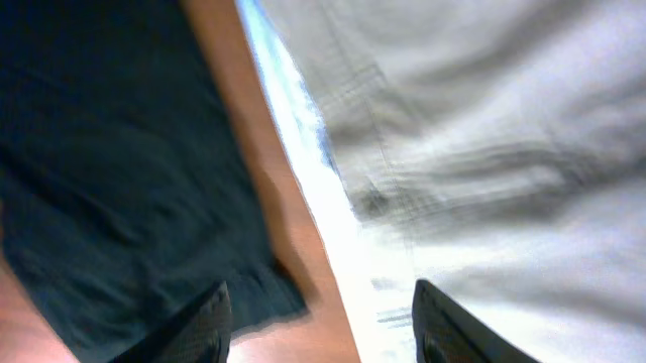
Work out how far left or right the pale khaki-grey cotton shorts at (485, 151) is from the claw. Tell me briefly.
119 millimetres to the right, roughly.
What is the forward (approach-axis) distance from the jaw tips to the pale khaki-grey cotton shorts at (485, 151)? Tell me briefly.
156 millimetres or so.
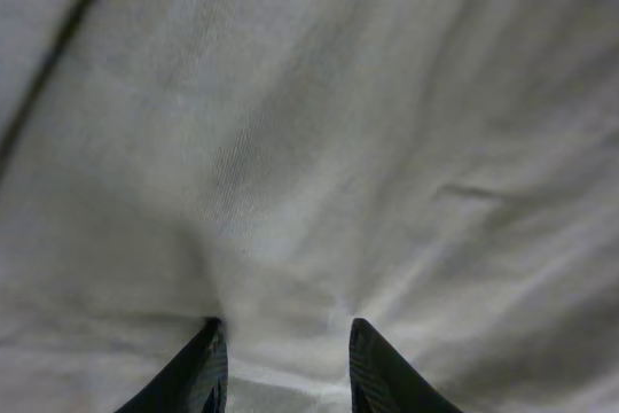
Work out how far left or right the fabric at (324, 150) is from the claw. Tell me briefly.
10 millimetres to the right, roughly.
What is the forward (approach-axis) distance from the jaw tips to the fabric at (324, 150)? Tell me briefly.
27 millimetres or so.
